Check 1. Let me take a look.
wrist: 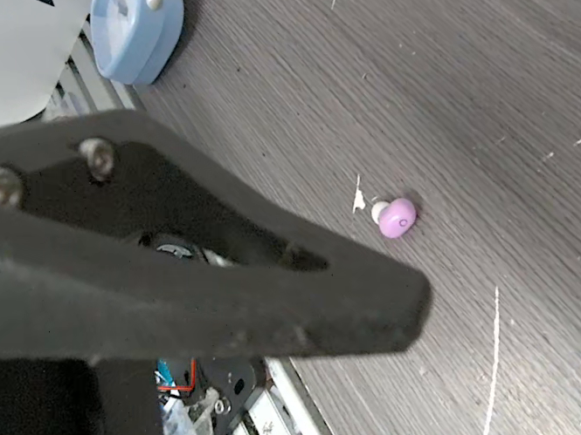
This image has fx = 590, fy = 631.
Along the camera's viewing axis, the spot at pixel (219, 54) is 452mm out.
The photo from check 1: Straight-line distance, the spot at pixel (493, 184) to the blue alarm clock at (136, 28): 303mm.
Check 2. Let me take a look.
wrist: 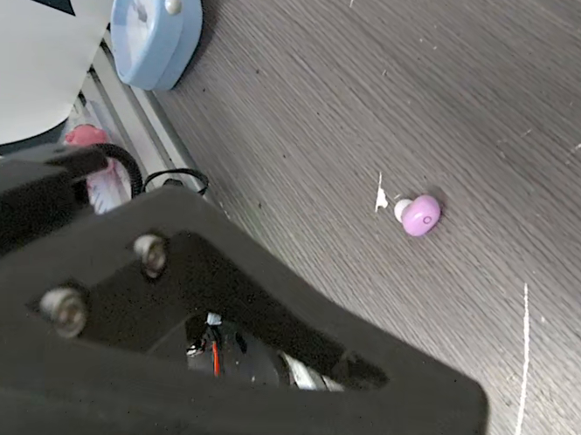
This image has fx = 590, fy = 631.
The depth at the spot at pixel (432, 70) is 311mm.
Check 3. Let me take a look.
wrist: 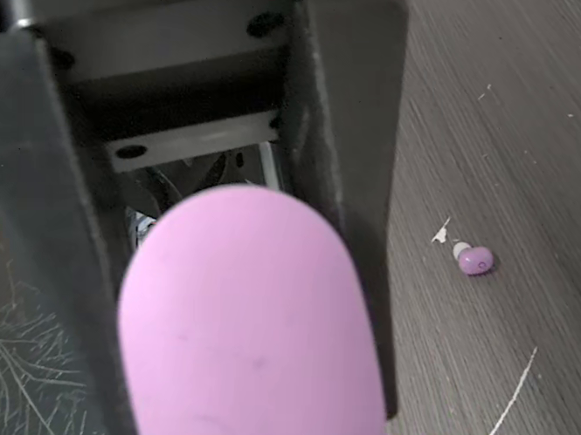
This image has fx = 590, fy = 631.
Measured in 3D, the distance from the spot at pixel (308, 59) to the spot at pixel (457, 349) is 278mm.
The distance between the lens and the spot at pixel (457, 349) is 351mm.
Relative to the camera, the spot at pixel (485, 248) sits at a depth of 367mm.
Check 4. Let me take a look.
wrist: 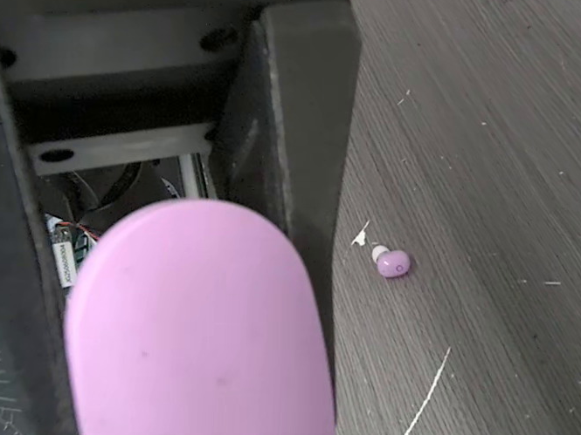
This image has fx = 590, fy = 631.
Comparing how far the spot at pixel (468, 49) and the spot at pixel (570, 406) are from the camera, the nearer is the spot at pixel (570, 406).
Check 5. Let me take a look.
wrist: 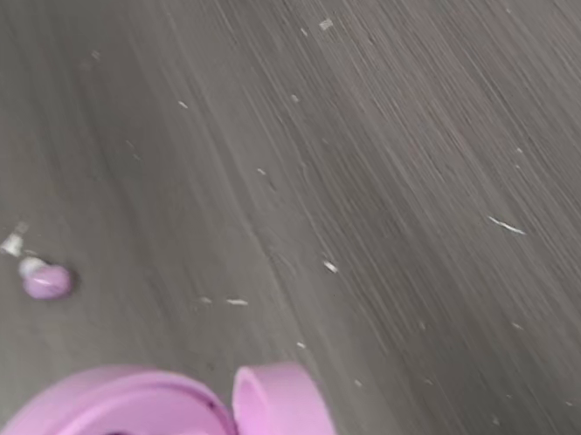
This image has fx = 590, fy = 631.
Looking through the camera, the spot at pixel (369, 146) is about 381mm away.
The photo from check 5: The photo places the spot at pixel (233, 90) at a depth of 397mm.
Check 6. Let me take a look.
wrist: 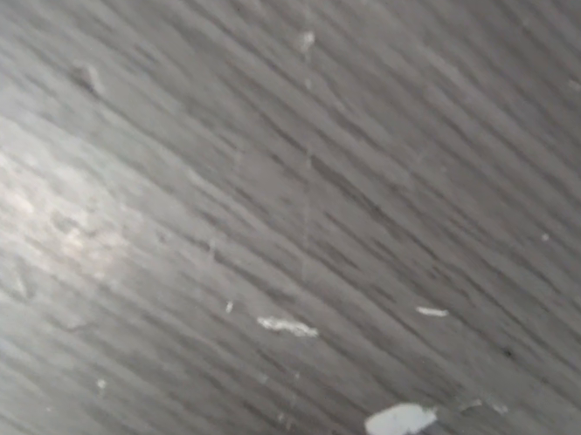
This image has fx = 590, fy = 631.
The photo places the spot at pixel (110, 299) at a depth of 86mm.
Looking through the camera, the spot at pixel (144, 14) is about 77mm away.
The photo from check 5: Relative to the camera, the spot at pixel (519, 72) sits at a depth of 415mm.
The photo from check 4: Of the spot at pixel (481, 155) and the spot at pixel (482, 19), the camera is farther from the spot at pixel (482, 19).
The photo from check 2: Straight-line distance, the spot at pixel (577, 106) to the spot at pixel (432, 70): 85mm.
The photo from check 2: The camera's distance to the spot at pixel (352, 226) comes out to 342mm.
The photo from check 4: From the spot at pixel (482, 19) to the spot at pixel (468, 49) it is 35mm.
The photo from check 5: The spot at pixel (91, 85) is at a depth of 395mm.
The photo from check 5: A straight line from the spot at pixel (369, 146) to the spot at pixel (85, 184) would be 175mm long.
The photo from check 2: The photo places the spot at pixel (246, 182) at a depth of 423mm.
